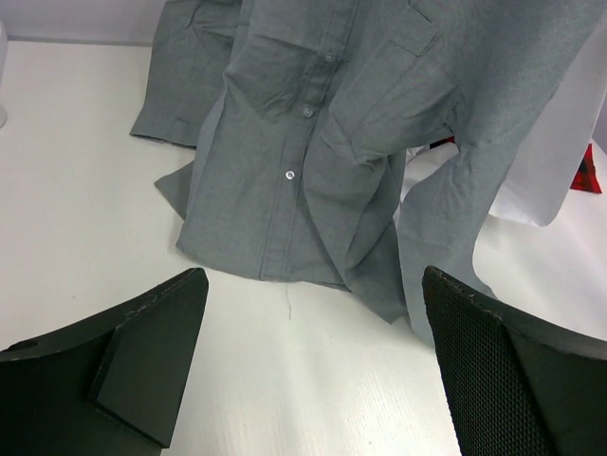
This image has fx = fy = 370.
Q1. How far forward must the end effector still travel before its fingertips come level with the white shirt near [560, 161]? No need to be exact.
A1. 0.28 m

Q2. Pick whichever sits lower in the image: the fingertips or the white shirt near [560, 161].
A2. The fingertips

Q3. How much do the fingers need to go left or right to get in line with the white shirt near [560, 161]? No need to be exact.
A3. Right 0.31 m

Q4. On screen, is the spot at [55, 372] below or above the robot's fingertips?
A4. Below

